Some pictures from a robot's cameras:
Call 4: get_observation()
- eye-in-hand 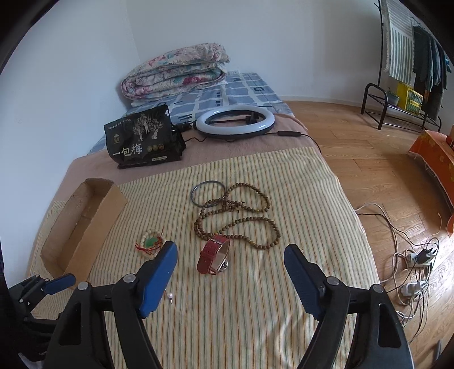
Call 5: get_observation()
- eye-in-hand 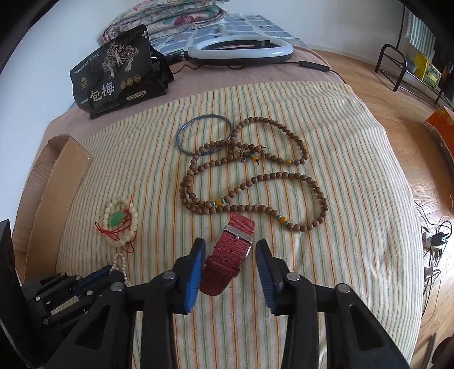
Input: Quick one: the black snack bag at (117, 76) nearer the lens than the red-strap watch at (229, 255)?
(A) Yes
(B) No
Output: (B)
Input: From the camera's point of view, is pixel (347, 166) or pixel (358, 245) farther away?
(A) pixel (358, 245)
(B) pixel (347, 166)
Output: (B)
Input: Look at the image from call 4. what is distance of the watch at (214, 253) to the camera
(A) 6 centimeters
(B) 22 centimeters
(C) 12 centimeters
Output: (B)
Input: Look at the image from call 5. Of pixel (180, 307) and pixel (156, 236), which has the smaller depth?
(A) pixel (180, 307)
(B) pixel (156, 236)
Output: (A)
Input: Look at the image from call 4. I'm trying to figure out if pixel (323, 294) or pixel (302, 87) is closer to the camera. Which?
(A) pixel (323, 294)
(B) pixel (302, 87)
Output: (A)
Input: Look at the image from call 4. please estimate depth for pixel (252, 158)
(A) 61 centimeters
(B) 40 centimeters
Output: (B)
